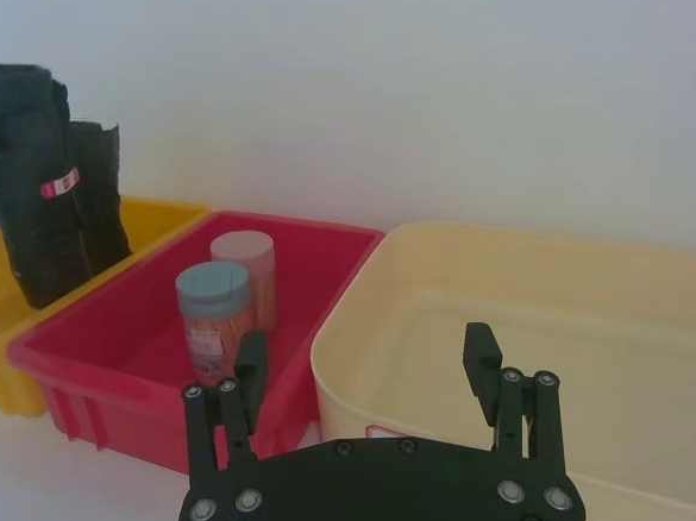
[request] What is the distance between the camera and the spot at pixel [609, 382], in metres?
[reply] That's 0.338 m.
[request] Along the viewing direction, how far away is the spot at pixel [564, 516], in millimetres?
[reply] Roughly 100 mm from the viewpoint.
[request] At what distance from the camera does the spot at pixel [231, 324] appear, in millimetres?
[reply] It's about 315 mm away.
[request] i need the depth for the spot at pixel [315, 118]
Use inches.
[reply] 17.1 in from the camera.
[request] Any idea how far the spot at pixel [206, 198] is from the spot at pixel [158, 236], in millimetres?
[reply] Approximately 65 mm.
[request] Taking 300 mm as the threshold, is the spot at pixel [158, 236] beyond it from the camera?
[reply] Yes.
